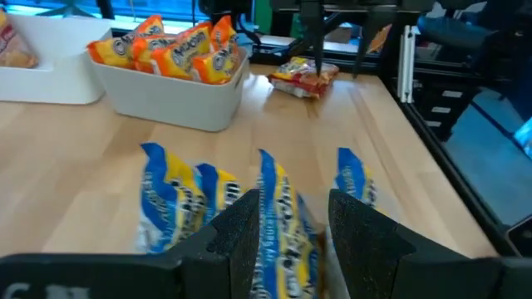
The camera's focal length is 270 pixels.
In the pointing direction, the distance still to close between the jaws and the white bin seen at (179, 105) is 26.8 cm.
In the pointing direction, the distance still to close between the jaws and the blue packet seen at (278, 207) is 6.7 cm.
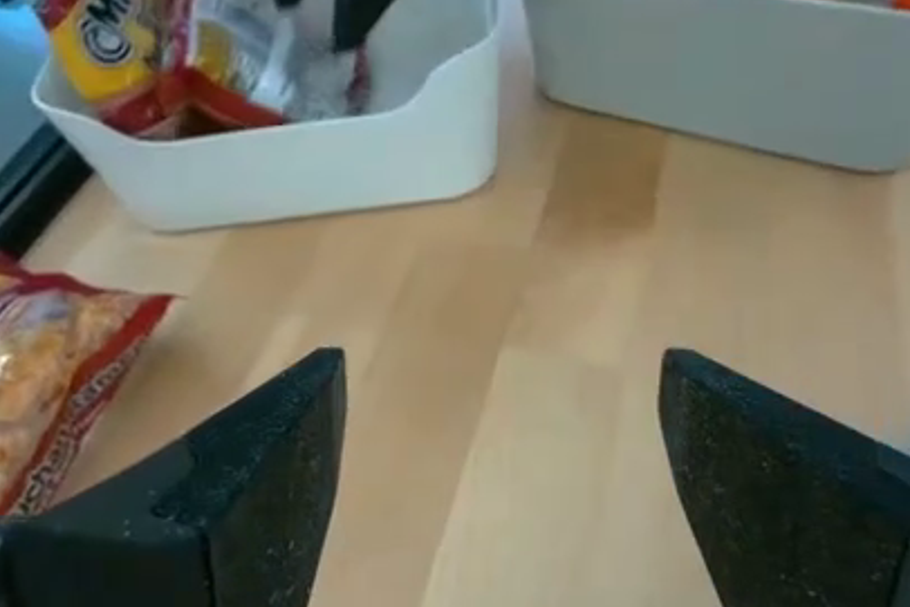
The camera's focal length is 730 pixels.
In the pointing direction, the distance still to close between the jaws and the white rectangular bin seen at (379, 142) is 20.4 cm.
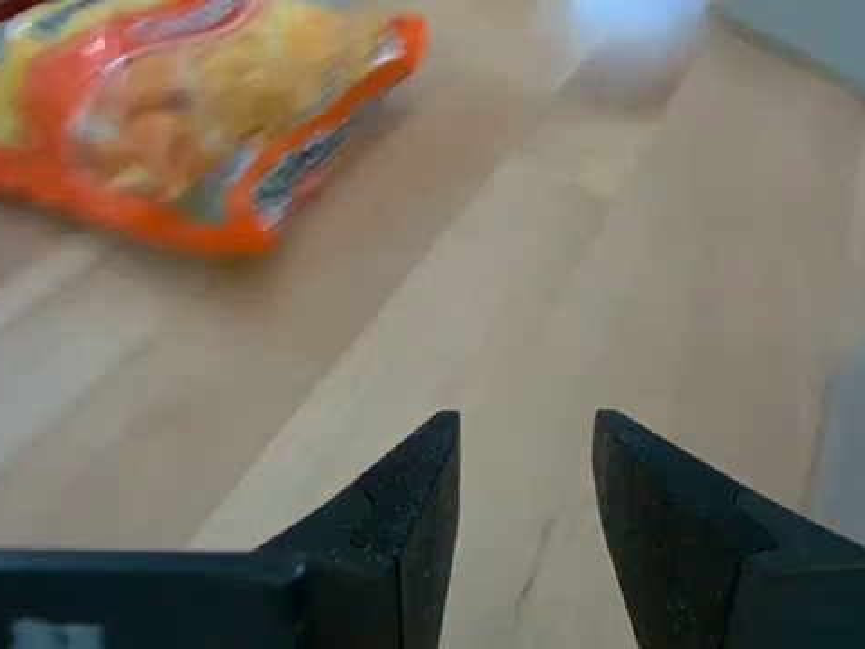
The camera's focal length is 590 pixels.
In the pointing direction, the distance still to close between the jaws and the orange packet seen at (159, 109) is 7.3 cm.
